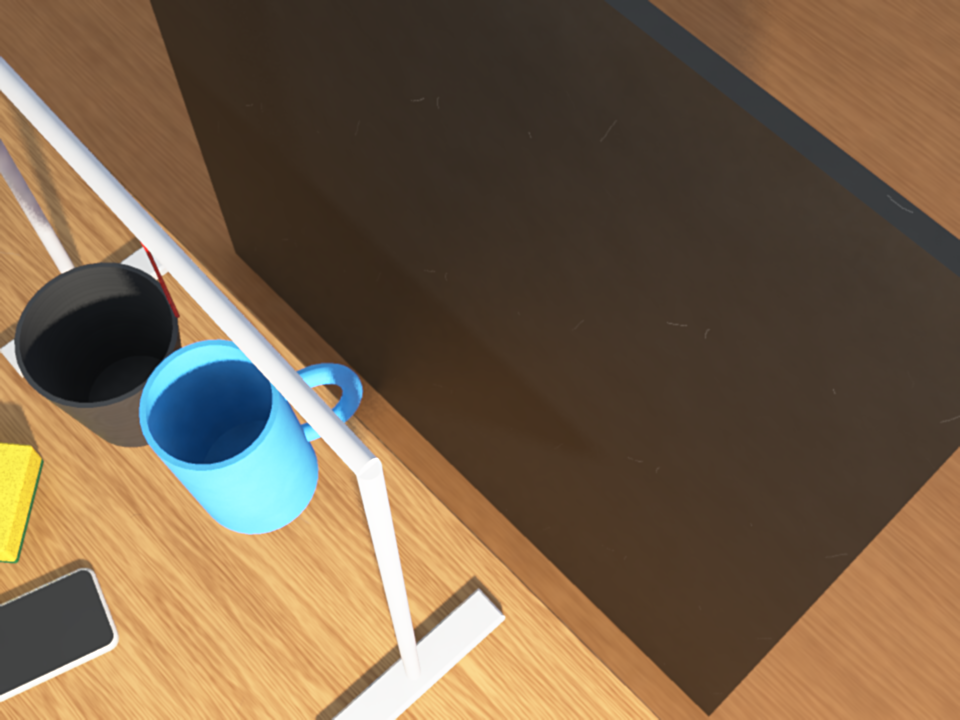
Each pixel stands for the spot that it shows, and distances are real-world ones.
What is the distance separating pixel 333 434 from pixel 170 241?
0.129m

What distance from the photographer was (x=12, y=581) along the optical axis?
3.310 feet

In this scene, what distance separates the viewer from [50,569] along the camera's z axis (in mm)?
1013

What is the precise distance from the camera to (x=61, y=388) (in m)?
0.764

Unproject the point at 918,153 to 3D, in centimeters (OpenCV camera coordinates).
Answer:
(73.3, -34.5, 215.1)

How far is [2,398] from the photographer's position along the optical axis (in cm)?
107.5

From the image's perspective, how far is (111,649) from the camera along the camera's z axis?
3.230 feet

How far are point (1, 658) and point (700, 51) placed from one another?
67.4 centimetres

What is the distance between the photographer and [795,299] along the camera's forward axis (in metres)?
0.876

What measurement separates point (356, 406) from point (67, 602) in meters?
0.446

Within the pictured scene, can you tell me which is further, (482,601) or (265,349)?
(482,601)

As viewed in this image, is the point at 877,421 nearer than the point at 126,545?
Yes

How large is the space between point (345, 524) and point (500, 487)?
0.771 meters

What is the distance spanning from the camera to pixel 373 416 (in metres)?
1.947

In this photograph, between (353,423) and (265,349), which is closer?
(265,349)

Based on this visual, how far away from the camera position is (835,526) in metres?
1.063

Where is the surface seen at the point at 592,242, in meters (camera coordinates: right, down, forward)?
(0.092, -0.096, 1.055)

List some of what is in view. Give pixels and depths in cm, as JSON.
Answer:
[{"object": "cup", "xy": [97, 345], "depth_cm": 79.5}]
